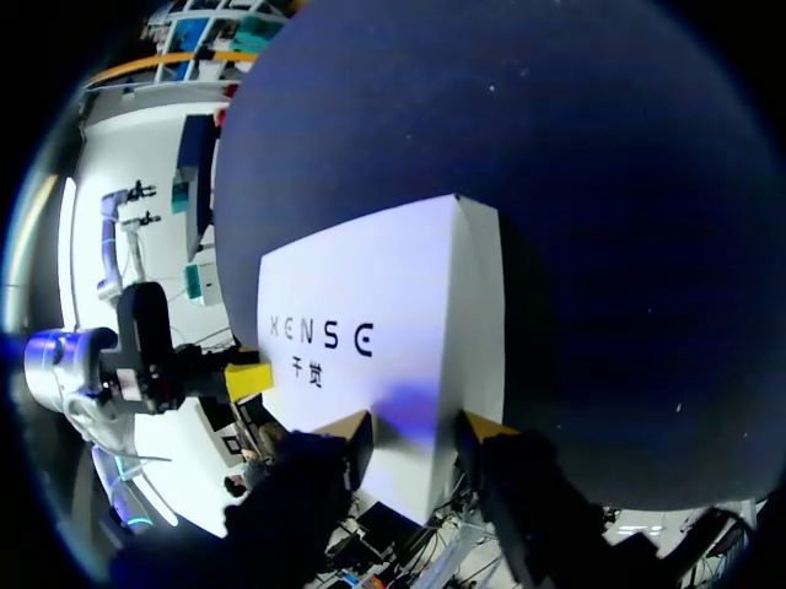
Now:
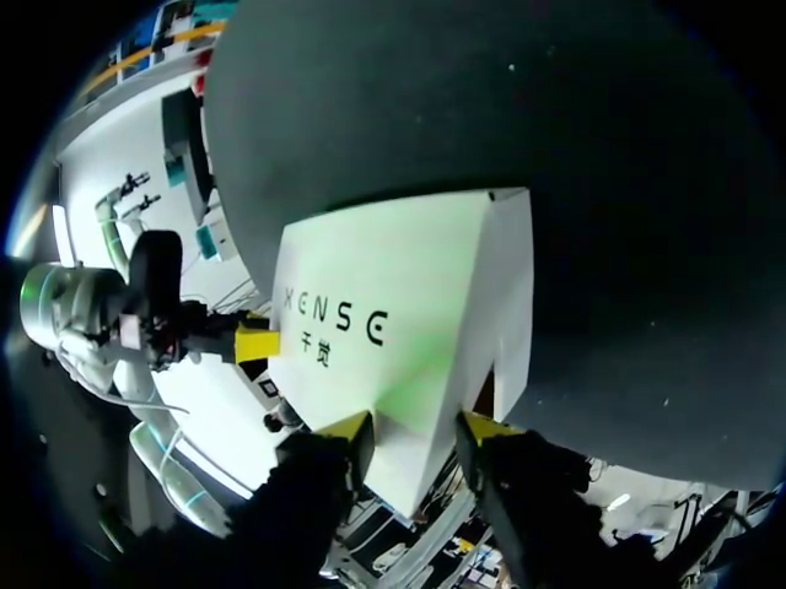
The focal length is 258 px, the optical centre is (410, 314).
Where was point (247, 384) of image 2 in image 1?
[211, 436]
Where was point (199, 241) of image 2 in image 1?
[186, 278]
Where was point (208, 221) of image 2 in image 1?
[198, 260]
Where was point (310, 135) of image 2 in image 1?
[308, 163]
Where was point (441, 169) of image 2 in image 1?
[421, 185]
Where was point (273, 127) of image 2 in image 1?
[277, 156]
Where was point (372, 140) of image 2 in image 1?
[363, 164]
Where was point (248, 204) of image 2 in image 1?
[239, 236]
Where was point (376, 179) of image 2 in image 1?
[360, 201]
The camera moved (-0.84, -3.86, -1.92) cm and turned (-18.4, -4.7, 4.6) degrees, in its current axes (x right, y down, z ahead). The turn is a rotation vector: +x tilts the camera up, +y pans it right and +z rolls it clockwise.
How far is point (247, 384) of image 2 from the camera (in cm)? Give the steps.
Match in image 1: (211, 436)
Lens distortion: too large to triangulate
Depth by eye ≈ 277.9 cm
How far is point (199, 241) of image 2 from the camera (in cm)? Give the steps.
Match in image 1: (186, 278)
Lens distortion: too large to triangulate
Depth by eye ≈ 184.8 cm
